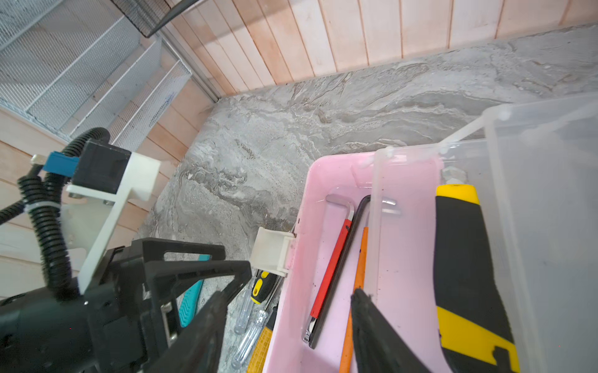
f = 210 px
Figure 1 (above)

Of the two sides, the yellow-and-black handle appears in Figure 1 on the right.
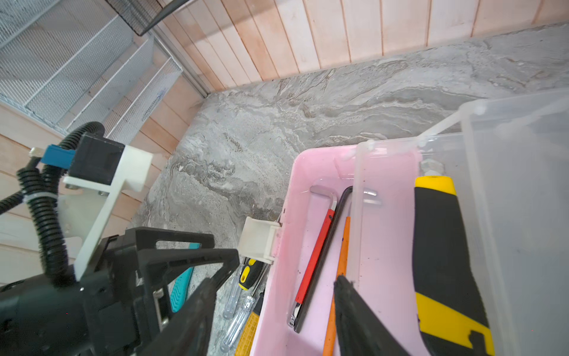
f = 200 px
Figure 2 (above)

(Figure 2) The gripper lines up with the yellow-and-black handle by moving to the right.
